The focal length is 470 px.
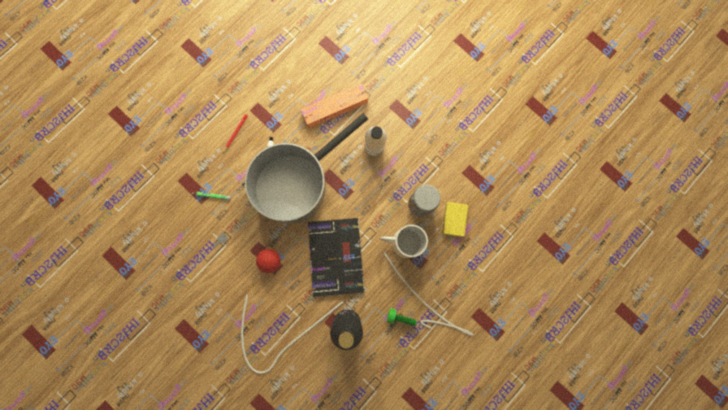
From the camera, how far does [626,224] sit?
131.1cm

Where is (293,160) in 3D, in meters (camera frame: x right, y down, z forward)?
(-0.196, -0.124, 1.305)

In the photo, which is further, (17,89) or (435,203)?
(17,89)

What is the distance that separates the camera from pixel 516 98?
1353 mm

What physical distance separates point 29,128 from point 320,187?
2.714ft

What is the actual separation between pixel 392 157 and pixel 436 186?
148mm

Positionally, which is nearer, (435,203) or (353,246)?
(435,203)

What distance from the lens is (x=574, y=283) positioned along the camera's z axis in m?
1.284

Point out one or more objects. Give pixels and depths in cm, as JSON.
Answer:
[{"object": "jar", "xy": [424, 200], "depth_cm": 118.1}, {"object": "book", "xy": [335, 257], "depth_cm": 126.5}]

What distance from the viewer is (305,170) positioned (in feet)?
4.273

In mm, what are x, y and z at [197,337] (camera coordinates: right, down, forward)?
(-442, 350, 1236)

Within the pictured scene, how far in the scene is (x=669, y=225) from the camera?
51.74 inches

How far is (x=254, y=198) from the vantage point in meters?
1.250

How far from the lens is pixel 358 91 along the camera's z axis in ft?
4.268

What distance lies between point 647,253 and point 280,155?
1057mm

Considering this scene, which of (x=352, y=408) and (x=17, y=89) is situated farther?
(x=17, y=89)

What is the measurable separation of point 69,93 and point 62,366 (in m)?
0.744

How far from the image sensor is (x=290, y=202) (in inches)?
50.74
